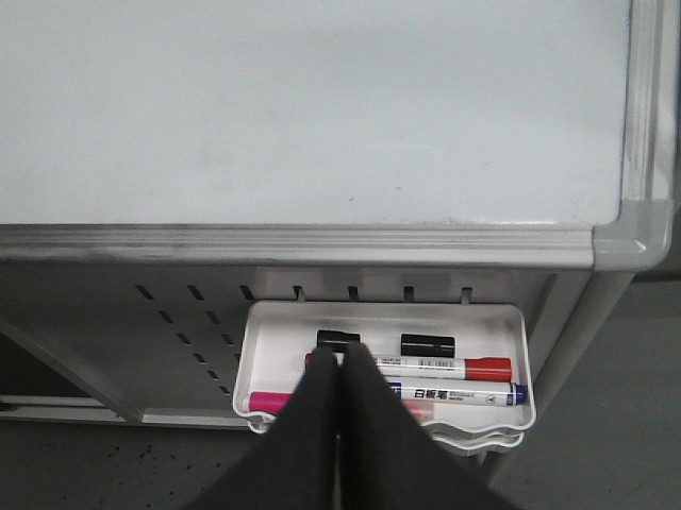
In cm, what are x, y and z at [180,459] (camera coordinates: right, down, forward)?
(-30.9, 40.6, 98.9)

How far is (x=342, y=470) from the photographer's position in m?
0.10

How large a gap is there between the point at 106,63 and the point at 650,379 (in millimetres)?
1113

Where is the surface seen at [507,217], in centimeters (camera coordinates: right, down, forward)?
(7.2, -1.2, 23.3)

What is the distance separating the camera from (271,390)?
1.244 ft

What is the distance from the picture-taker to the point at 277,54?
23.6cm

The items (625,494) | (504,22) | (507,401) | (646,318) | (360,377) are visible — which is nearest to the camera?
(360,377)

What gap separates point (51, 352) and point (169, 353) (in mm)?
105

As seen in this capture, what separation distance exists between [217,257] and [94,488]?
0.98 meters

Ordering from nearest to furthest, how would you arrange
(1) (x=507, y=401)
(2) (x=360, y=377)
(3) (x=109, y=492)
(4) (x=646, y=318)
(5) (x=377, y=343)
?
1. (2) (x=360, y=377)
2. (1) (x=507, y=401)
3. (5) (x=377, y=343)
4. (3) (x=109, y=492)
5. (4) (x=646, y=318)

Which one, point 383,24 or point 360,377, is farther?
point 383,24

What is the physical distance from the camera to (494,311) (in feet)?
1.24

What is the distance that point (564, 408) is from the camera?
1.00 meters

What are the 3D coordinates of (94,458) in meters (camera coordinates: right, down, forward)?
(-0.482, 0.413, 1.011)

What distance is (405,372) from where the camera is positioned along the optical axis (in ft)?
1.23

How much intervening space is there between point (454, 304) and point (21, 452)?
3.358 ft

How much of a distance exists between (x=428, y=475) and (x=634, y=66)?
0.21 metres

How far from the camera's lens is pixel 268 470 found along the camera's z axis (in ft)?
0.23

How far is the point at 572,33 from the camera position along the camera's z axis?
21.9 cm

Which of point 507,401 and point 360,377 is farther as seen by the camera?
point 507,401

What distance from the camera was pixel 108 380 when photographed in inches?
22.82

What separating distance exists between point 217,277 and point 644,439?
3.041 feet

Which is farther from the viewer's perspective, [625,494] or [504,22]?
[625,494]
